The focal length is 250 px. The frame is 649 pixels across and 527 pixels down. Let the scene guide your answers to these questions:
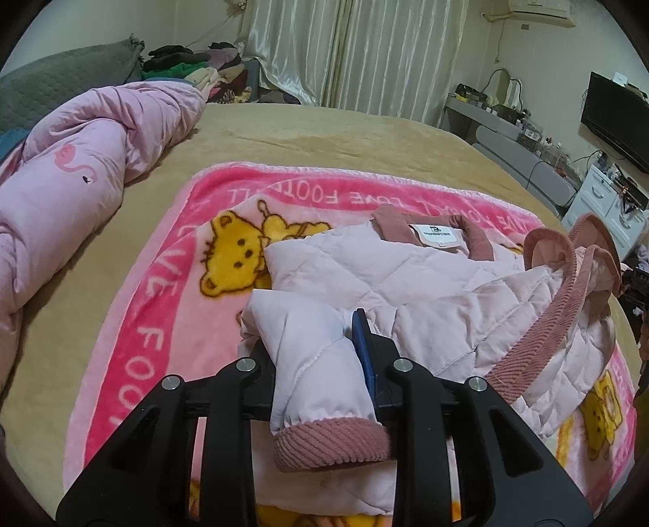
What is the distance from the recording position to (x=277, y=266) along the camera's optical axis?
0.272 m

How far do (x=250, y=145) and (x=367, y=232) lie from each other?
0.545 m

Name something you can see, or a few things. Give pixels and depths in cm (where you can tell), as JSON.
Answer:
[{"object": "pale pink quilted jacket", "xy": [426, 292], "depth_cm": 25.1}, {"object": "pink cartoon blanket", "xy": [162, 324], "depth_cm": 26.2}, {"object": "rolled pink quilt", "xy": [81, 183]}, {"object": "tan bed", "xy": [324, 129], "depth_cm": 89.3}, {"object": "corduroy cuff", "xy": [328, 442], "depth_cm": 5.6}]

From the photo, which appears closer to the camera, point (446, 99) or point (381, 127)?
point (381, 127)

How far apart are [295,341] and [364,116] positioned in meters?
1.402

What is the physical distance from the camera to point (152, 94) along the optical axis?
1.538 feet

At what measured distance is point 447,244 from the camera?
0.386 m

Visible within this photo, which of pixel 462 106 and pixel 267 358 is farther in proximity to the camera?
pixel 462 106

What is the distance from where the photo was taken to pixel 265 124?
2.893 ft

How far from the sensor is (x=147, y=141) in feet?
1.509

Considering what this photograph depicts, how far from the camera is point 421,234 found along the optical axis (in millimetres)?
394

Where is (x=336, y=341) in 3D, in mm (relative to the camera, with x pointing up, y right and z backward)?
(-31, 5, -91)

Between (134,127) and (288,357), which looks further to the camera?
(134,127)

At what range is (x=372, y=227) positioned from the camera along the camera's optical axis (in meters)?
0.381

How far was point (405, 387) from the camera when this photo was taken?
6.9 centimetres

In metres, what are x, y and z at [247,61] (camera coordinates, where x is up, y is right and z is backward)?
(1.792, -0.689, -1.656)

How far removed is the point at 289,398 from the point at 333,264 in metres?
0.202

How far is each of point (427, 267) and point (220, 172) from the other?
453 millimetres
